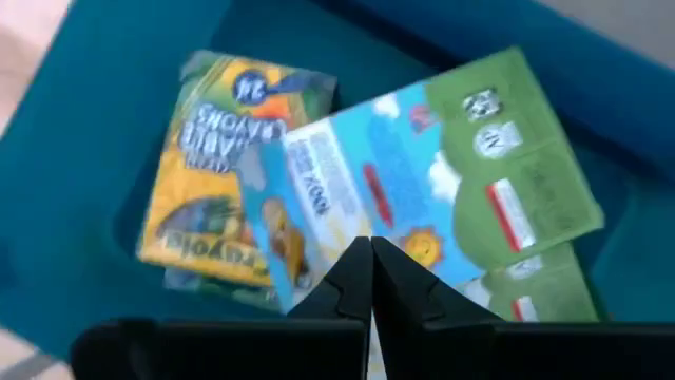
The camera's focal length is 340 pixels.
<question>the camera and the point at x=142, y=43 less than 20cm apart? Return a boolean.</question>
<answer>True</answer>
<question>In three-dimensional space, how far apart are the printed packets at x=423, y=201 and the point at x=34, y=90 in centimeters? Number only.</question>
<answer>14.4</answer>
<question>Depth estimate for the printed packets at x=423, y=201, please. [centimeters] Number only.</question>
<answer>12.9</answer>
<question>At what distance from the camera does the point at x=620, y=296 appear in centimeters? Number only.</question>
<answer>15.4</answer>
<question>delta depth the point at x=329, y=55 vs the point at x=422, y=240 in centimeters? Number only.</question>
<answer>5.5</answer>
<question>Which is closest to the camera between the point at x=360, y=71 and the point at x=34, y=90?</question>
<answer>point at x=34, y=90</answer>
